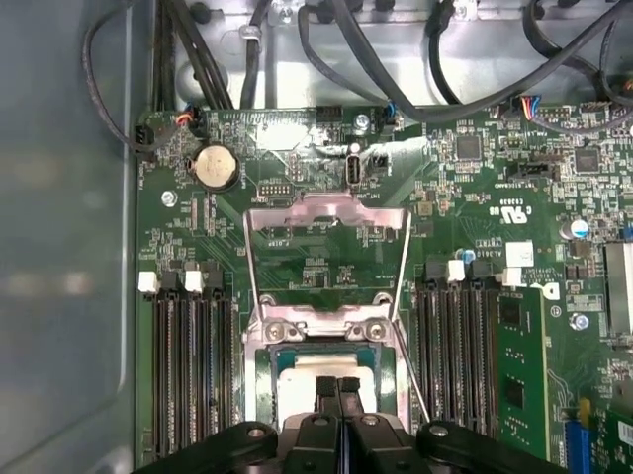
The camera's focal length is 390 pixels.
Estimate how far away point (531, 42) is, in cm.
18.4
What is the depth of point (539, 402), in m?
0.152
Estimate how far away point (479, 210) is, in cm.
18.9
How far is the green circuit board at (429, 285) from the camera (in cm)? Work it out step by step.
Actual span ≈ 20.3 cm
Edge pixels: (168, 285), (604, 285)
Span in pixels = 604 − 168 = 436 px
Distance from the camera = focal length × actual span ÷ span in pixels = 390 × 20.3 ÷ 436 = 18.2 cm
